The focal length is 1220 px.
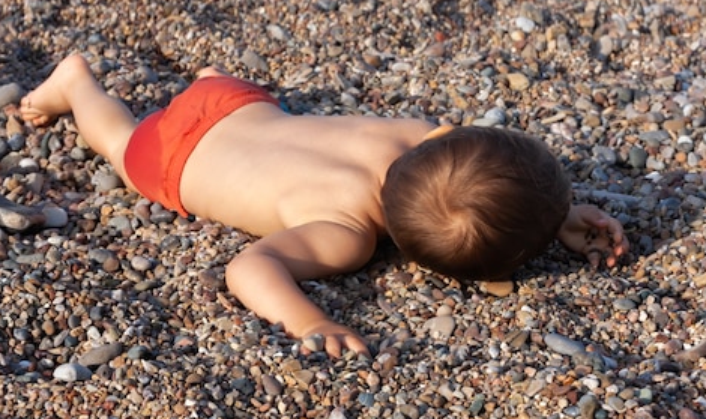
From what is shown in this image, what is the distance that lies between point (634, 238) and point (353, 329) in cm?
115

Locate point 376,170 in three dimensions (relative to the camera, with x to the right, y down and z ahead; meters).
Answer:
(0.08, -0.13, 4.06)

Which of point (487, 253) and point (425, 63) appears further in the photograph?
point (425, 63)

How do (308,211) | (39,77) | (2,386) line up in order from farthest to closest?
1. (39,77)
2. (308,211)
3. (2,386)

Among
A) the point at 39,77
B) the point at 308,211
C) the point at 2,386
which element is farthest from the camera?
the point at 39,77

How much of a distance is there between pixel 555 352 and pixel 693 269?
0.75 metres

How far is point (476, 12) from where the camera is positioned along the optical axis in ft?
19.4

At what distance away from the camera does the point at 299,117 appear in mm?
4474

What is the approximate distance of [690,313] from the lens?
3793 mm

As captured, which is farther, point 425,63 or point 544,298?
point 425,63

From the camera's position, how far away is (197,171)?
4375mm

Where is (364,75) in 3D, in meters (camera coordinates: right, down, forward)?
(0.05, -0.59, 5.38)

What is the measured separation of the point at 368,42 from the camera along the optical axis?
5622 mm

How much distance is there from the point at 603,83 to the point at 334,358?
2.34 meters

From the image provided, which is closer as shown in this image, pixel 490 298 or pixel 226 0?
pixel 490 298

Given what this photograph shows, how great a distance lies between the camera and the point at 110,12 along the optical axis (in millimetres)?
5887

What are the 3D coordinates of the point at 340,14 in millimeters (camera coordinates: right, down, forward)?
(-61, -936, 5819)

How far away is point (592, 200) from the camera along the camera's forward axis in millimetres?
4478

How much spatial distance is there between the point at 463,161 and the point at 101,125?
1757 mm

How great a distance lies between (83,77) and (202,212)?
98cm

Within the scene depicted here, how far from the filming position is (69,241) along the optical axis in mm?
4252

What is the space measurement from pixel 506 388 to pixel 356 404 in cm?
42

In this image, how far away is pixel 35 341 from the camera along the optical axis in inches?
145
